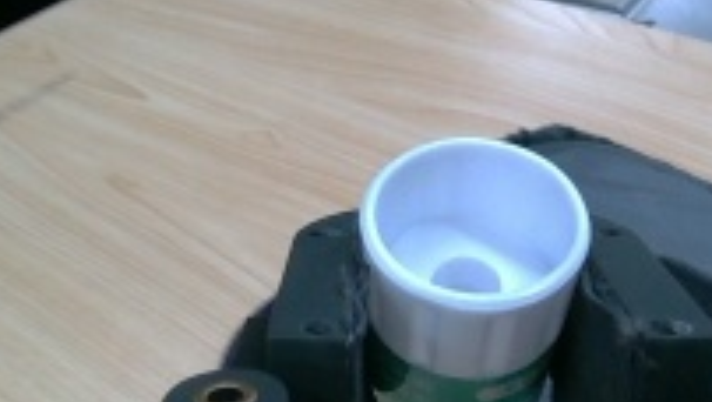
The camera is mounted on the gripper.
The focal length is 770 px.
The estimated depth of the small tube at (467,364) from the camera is 8cm.
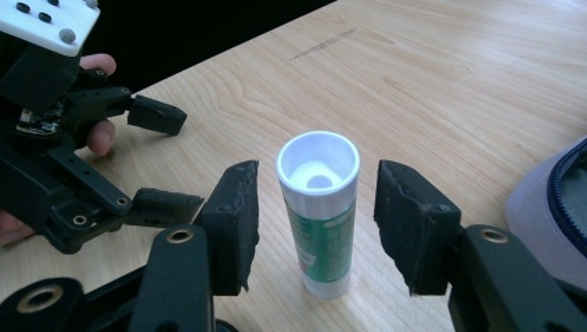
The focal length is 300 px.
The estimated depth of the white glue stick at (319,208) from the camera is 9cm.
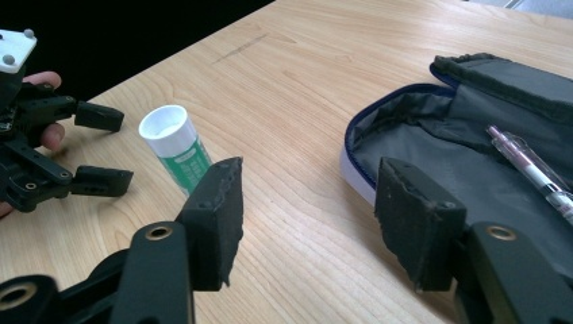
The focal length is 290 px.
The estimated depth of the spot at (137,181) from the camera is 26cm.
